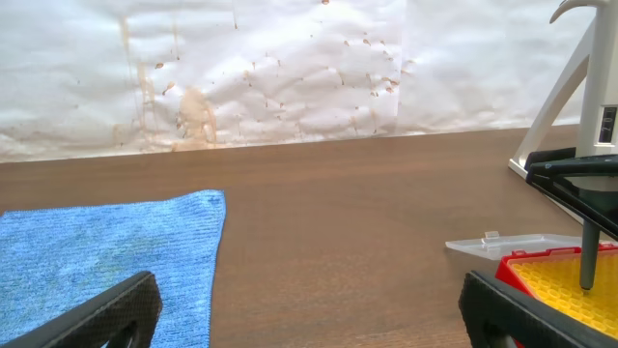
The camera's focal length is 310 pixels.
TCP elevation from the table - 0.172 m.
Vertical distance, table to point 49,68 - 0.159 m.
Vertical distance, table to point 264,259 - 0.000 m.
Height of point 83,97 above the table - 0.109 m.
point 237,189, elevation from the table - 0.000 m.
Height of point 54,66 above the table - 0.163 m.
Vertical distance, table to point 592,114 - 0.167 m.
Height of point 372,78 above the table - 0.116 m.
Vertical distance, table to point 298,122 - 0.041 m.
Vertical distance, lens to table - 0.251 m.
